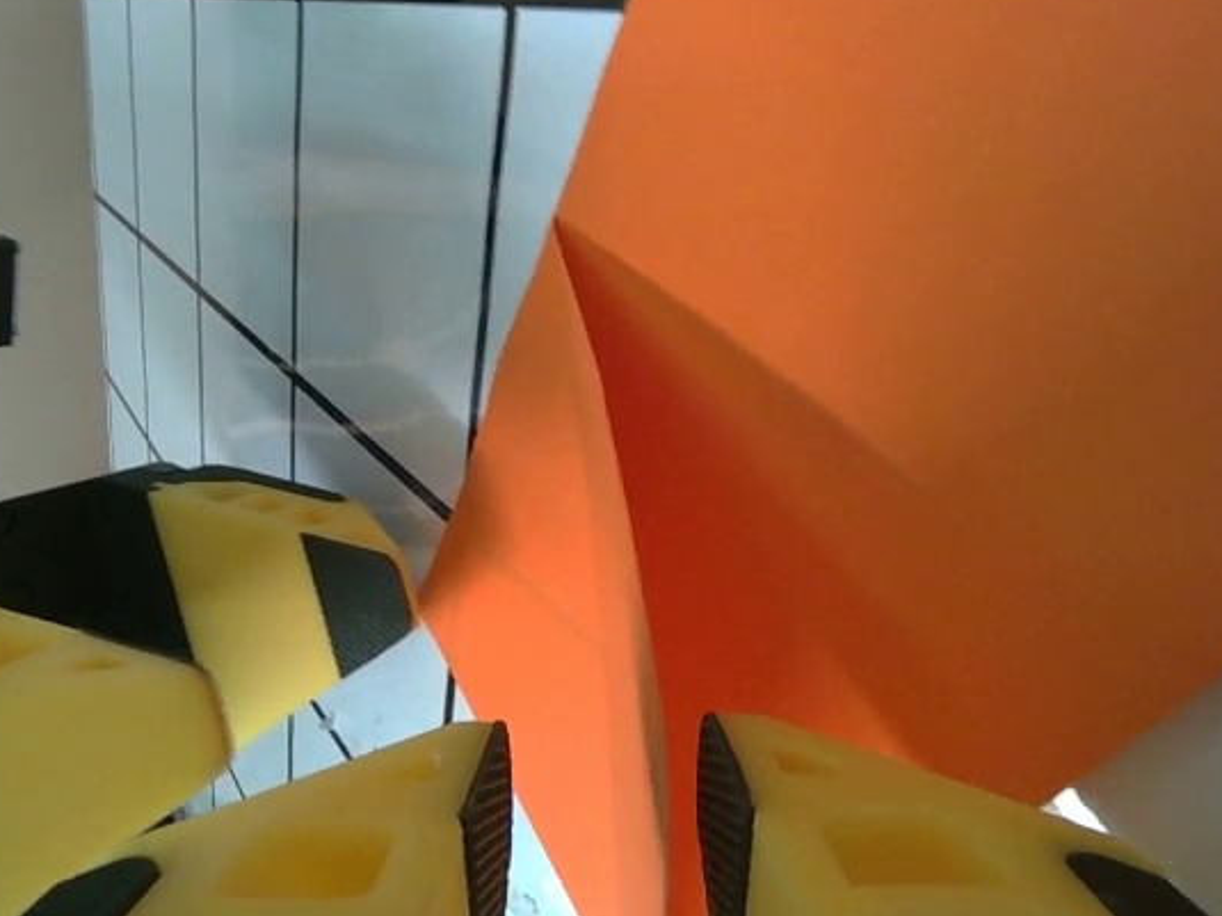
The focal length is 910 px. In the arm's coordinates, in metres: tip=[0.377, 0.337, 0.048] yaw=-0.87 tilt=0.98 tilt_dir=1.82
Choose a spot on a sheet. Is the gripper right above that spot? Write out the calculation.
Sheet: pixel (953, 332)
Spot straight below the gripper: (821, 687)
Offset right in the picture ≈ 0.019 m
Offset up in the picture ≈ 0.044 m
Picture right, in the arm's axes = (cos(yaw), sin(yaw)) = (cos(-0.87), sin(-0.87)) = (0.645, -0.764)
Picture up, in the arm's axes = (-sin(yaw), cos(yaw)) = (0.764, 0.645)
Move = offset right * picture right + offset up * picture up = 0.019 * (0.645, -0.764) + 0.044 * (0.764, 0.645) = (0.046, 0.014) m
Target = tip + move = (0.377, 0.337) + (0.046, 0.014) = (0.423, 0.351) m
Length of the move = sqrt(0.046^2 + 0.014^2) = 0.048 m
Lined up (within 0.02 m)? 0.048 >= 0.02, so no
